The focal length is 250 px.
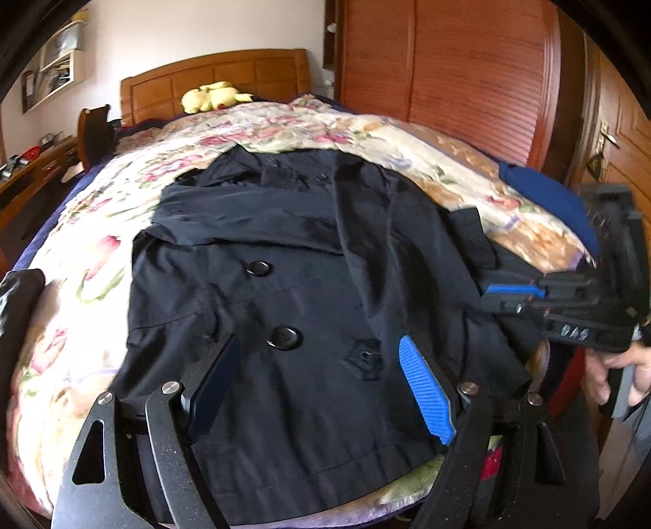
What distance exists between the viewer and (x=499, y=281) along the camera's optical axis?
228 mm

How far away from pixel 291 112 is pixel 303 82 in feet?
2.057

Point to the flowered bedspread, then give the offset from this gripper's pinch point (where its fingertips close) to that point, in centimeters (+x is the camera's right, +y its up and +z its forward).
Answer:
(407,138), offset (26.3, 43.9, 51.2)

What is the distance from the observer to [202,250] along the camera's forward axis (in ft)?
0.886

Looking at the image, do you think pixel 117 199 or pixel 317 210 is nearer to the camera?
pixel 317 210

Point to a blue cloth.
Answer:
(545, 199)

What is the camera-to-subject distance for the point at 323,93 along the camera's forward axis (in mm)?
1605

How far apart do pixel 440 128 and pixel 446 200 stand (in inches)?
25.45

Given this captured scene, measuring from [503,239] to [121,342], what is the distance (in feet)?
1.645

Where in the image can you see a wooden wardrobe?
[447,73]

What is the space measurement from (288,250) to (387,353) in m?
0.161

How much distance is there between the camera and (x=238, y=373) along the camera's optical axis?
151 millimetres

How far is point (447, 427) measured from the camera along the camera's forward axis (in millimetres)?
59

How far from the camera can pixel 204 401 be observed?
0.229 feet

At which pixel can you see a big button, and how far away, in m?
[285,336], 0.180 m

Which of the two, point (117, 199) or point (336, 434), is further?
point (117, 199)

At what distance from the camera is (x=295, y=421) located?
0.125 meters

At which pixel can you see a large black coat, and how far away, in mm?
(293, 293), 221 mm

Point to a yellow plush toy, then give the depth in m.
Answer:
(211, 96), 1.139 m

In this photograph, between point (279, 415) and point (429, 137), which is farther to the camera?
point (429, 137)

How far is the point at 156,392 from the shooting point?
64 mm

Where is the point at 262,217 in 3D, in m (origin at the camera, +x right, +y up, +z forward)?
(-0.073, 0.072, 0.310)

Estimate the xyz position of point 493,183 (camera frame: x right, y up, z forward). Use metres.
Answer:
(0.416, 0.215, 0.469)
